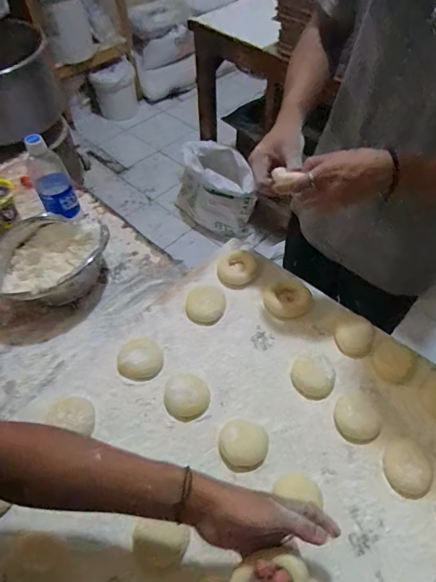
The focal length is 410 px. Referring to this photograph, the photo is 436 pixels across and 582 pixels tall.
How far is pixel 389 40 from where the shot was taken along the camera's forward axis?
0.639 m

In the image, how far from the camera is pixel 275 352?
62.4 cm

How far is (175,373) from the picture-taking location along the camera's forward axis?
23.67 inches

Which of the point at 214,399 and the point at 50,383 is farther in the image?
the point at 50,383

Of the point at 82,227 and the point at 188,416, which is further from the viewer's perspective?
the point at 82,227

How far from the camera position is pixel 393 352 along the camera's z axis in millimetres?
610

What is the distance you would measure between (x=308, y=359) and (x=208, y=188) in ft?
4.315

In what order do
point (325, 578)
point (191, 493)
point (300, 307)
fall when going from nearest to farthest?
point (191, 493)
point (325, 578)
point (300, 307)

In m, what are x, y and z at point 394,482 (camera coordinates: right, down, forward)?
(0.222, 0.241, 0.504)

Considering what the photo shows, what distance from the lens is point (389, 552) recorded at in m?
0.463

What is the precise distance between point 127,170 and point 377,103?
1.708m

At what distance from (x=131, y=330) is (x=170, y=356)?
3.44 inches

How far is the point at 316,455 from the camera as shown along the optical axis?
53.1 cm

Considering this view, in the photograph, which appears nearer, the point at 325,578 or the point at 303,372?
the point at 325,578

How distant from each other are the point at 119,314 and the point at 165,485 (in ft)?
1.240

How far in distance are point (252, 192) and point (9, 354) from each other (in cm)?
125.8

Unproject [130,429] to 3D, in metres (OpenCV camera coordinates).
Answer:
(-0.119, 0.189, 0.560)

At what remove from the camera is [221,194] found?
1771 millimetres

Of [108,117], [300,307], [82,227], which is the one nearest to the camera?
[300,307]

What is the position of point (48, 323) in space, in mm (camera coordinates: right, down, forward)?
(-293, 56, 718)

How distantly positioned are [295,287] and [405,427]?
27.3cm

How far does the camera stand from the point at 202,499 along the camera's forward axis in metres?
0.382

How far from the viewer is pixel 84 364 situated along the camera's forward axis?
636mm
